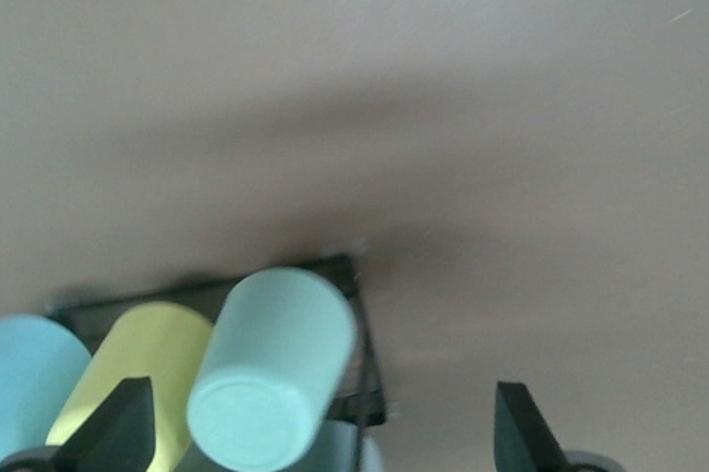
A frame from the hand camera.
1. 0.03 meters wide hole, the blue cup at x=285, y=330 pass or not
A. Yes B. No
B
